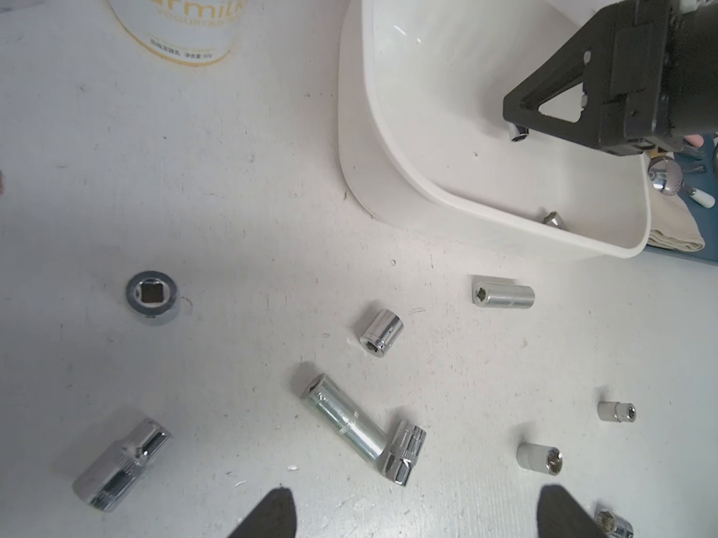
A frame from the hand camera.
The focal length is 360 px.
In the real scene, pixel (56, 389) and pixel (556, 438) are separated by 29.9 centimeters, point to point.
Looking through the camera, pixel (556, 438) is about 25.9 centimeters away.
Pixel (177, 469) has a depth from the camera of 15.8 centimeters.
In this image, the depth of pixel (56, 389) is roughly 14.8 centimeters.
